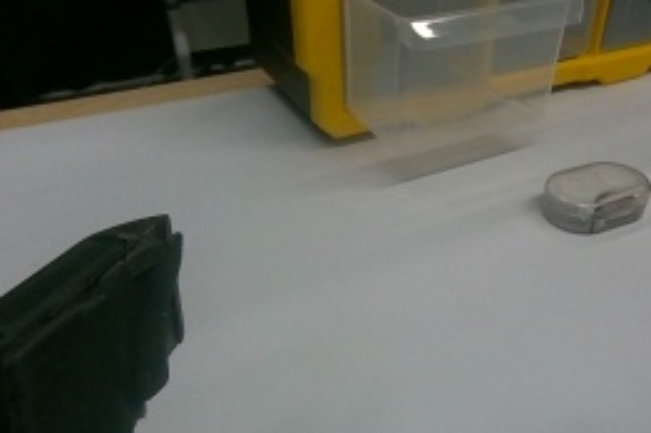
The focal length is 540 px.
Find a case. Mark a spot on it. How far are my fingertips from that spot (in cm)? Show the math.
Where the fingertips would meet: at (438, 255), depth: about 11.4 cm
Case: at (600, 195), depth: about 29.8 cm
Forward = object depth - fingertip depth = 29.8 - 11.4 = 18.4 cm
Right of the fingertips: about 10.5 cm
Down from the fingertips: about -2.1 cm
Straight-line distance = sqrt(forward^2 + right^2 + down^2) = sqrt(18.4^2 + 10.5^2 + (-2.1)^2) = 21.3 cm
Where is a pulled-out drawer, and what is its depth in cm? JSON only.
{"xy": [460, 51], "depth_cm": 29.5}
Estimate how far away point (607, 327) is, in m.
0.244
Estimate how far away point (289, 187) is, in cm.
33.3
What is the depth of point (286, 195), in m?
0.327
